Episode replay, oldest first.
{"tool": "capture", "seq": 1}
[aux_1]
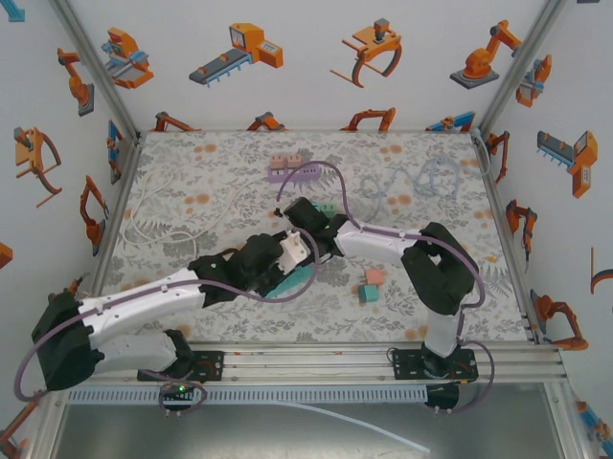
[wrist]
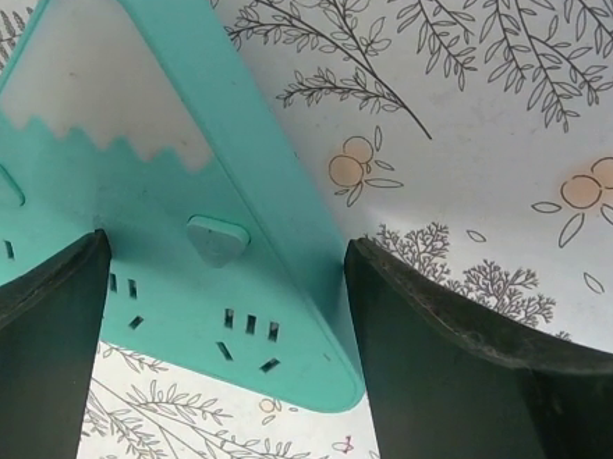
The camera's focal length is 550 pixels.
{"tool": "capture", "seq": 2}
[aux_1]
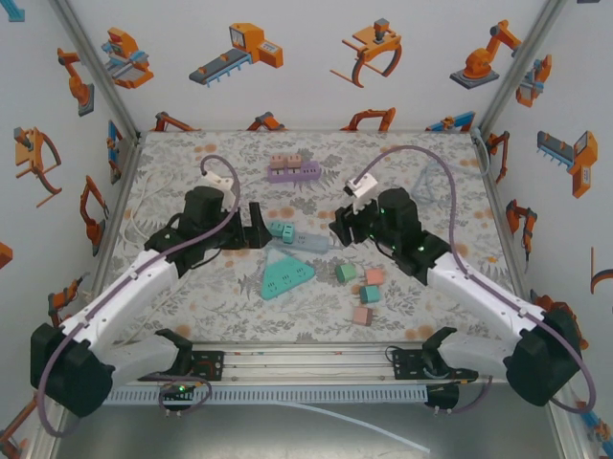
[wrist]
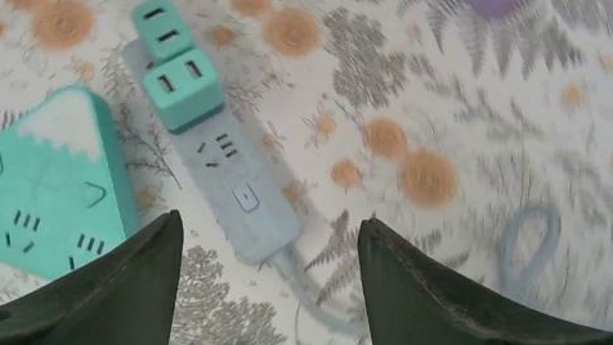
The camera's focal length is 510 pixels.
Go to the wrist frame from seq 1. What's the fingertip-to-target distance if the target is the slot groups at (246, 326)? 2.1 centimetres.
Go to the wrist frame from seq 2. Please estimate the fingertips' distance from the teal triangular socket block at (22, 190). The gap is 21.5 centimetres.
